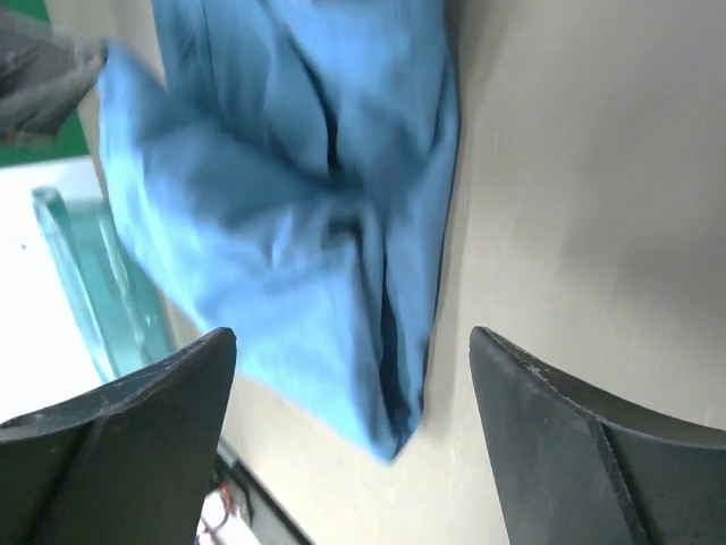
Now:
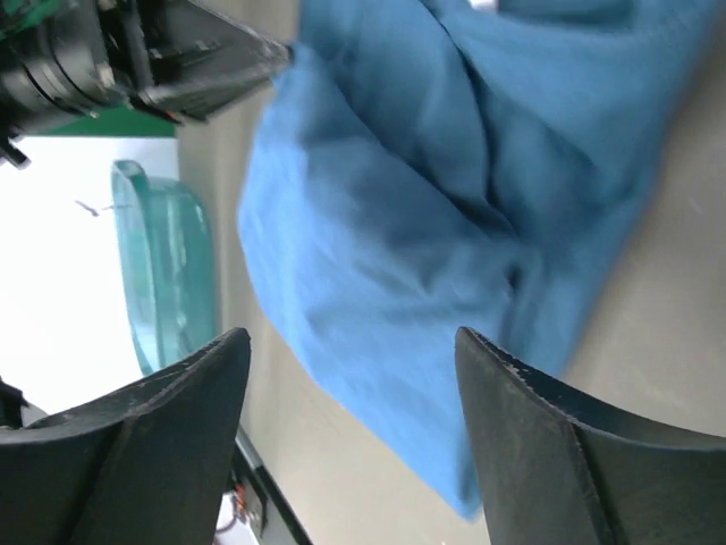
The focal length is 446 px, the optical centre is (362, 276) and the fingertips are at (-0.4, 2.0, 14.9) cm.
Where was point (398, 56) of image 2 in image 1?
[243, 44]
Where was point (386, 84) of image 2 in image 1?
[241, 73]
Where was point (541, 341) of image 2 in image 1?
[401, 285]
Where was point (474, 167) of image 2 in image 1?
[316, 141]
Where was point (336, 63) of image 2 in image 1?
[195, 59]
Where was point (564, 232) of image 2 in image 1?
[396, 185]
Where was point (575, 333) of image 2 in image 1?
[431, 274]
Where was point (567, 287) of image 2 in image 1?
[410, 234]
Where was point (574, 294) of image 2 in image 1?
[418, 239]
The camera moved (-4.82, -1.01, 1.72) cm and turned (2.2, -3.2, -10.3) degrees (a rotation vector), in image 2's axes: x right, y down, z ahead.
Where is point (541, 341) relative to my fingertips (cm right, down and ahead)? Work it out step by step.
Match in image 1: (401, 285)
Lens distortion: small
Without the rotation = (401, 285) rotated by (-2.2, 3.2, 10.3) degrees = (422, 311)
Shift in x = 422 - 541 = -119 px
Pixels from centre = 422 - 362 = 60 px
Depth = (focal length * move right - pixels from centre * move ahead) / shift = (446 * (-4.82) - 60 * 1.72) / (-119) = (-2149.72 - 103.2) / (-119) = -2252.92 / (-119) = 18.9 cm
Right of the camera = (x - centre x) * depth / focal length = (541 - 362) * 18.9 / 446 = 7.6 cm
Down from the camera = (y - centre y) * depth / focal length = (341 - 276) * 18.9 / 446 = 2.8 cm
Offset = (right, down, depth) - fingertips = (7.6, 2.8, 18.9) - (-0.4, 2.0, 14.9) = (8.0, 0.8, 4.0) cm
Between the fingers? no
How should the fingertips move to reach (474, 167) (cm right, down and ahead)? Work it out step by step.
Match in image 1: (316, 141)
Lens distortion: small
Without the rotation = (316, 141) rotated by (-2.2, 3.2, 10.3) degrees = (364, 156)
Shift in x = 364 - 474 = -110 px
Pixels from centre = 364 - 362 = 2 px
Depth = (focal length * move right - pixels from centre * move ahead) / shift = (446 * (-4.82) - 2 * 1.72) / (-110) = (-2149.72 - 3.44) / (-110) = -2153.16 / (-110) = 19.6 cm
Right of the camera = (x - centre x) * depth / focal length = (474 - 362) * 19.6 / 446 = 4.9 cm
Down from the camera = (y - centre y) * depth / focal length = (167 - 276) * 19.6 / 446 = -4.8 cm
Offset = (right, down, depth) - fingertips = (4.9, -4.8, 19.6) - (-0.4, 2.0, 14.9) = (5.3, -6.8, 4.7) cm
Between the fingers? no
